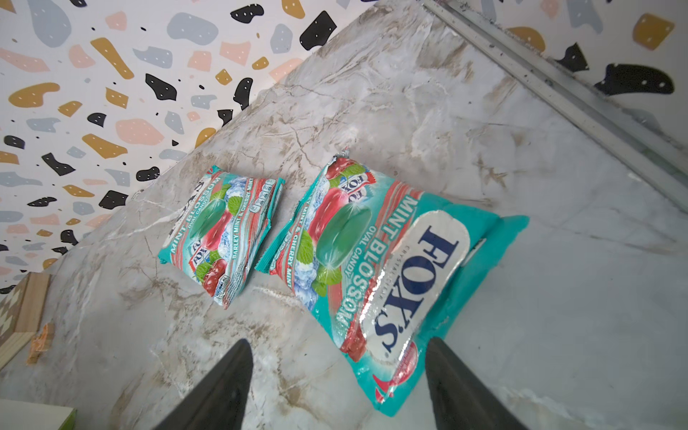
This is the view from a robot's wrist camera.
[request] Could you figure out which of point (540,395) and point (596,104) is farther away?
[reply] Point (596,104)
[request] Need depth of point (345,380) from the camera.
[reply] ~17.7 cm
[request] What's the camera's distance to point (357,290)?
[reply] ~15.9 cm
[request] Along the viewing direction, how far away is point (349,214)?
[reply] ~17.6 cm
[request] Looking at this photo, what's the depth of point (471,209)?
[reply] ~15.4 cm
